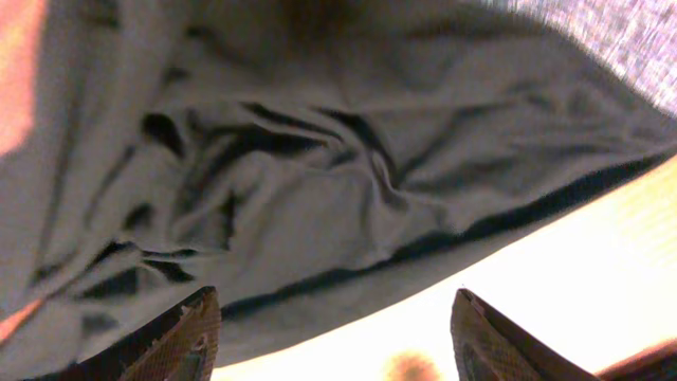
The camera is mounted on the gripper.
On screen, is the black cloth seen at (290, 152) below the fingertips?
No.

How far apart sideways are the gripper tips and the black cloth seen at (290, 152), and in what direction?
Left: 27 millimetres.

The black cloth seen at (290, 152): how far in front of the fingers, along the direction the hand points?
116 millimetres.

